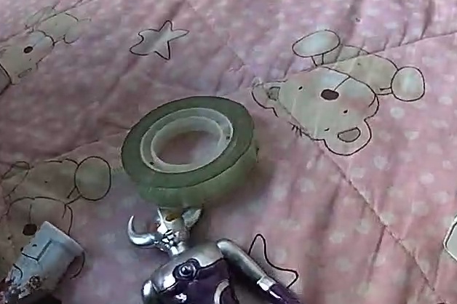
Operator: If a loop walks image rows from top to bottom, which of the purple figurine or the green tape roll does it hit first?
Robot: the green tape roll
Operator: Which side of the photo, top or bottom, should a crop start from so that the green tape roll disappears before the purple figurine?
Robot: top
